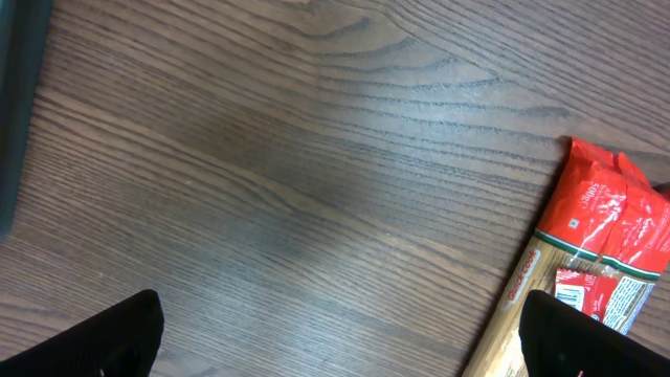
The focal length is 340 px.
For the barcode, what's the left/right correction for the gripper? right: 15 centimeters
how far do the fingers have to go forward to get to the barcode ~9 centimeters
